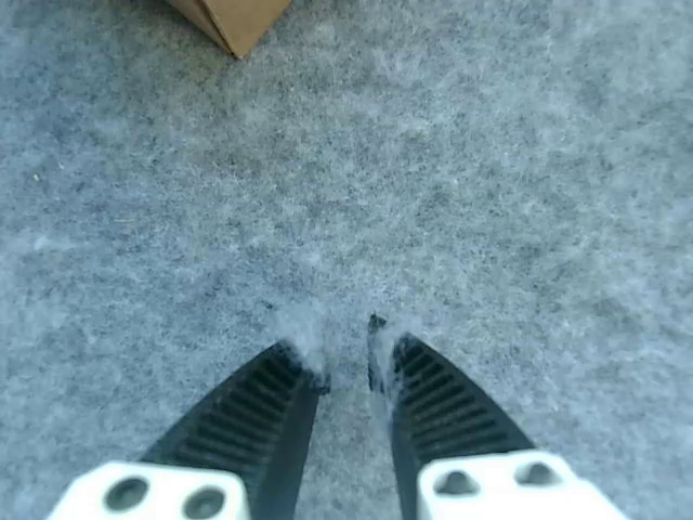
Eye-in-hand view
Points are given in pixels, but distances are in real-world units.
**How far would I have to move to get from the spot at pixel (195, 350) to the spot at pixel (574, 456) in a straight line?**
10.6 centimeters.

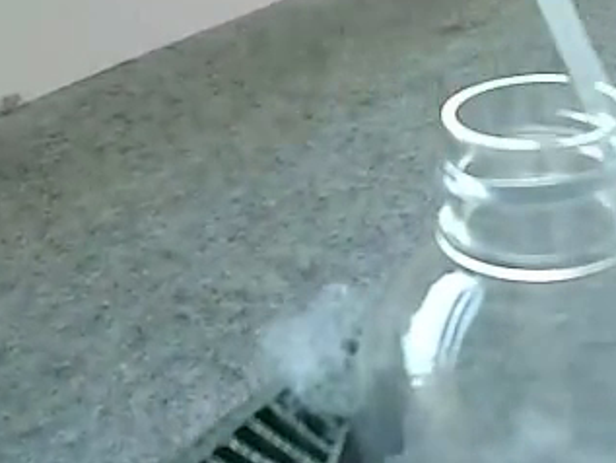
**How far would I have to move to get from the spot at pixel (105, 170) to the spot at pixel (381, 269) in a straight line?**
16.1 centimeters.

